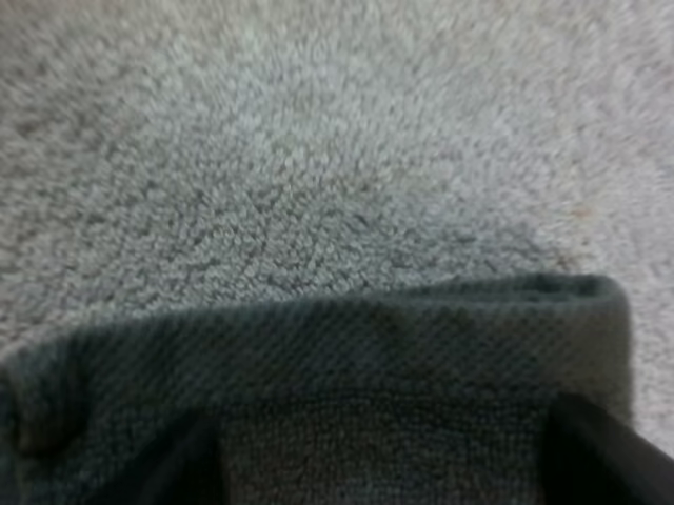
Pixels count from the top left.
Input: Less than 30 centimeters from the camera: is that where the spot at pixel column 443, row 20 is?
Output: Yes.
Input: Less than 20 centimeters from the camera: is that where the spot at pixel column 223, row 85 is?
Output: Yes.
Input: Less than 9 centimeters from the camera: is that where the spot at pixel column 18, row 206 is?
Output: No.
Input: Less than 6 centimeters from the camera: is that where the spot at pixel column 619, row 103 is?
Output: No.
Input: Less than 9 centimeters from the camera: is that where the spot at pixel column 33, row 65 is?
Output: No.
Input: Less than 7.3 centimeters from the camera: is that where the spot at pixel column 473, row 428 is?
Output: No.
